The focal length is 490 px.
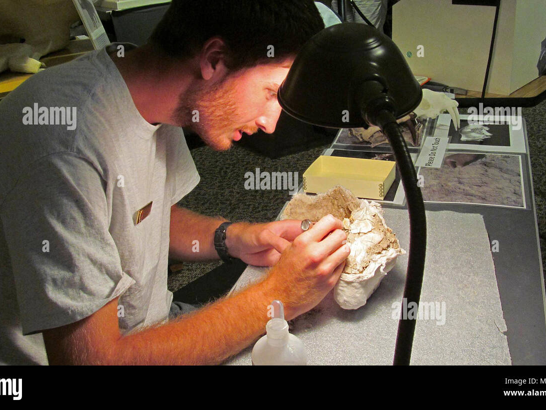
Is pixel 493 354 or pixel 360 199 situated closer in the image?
pixel 493 354

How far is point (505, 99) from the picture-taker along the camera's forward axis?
193cm

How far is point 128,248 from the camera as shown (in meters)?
1.04

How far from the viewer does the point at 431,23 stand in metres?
2.02

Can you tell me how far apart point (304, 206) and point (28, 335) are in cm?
72

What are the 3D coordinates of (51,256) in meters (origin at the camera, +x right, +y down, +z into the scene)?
(-0.37, 0.09, 0.82)

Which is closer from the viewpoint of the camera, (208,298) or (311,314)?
(311,314)

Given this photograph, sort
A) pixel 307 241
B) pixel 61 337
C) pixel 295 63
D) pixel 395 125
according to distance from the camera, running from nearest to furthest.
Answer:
1. pixel 395 125
2. pixel 295 63
3. pixel 61 337
4. pixel 307 241

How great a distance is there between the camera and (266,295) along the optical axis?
103 cm

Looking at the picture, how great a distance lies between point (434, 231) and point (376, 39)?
2.55ft

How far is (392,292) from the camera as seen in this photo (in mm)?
1153

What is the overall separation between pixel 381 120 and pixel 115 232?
655mm

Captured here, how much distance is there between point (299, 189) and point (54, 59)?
1.77m

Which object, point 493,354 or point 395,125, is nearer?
point 395,125

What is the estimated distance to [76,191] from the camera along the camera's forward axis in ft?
2.69

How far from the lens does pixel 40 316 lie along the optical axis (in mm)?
817

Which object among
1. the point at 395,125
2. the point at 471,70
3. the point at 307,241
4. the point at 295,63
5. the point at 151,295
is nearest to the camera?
the point at 395,125

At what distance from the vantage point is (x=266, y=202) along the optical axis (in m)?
3.02

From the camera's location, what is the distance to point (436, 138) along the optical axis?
184 centimetres

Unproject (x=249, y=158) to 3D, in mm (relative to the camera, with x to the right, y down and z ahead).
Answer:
(-173, -344, 3585)

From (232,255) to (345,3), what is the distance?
2.68 meters

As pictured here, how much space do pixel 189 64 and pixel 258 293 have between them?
1.64 ft

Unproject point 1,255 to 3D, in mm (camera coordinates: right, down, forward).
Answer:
(-525, 97, 942)
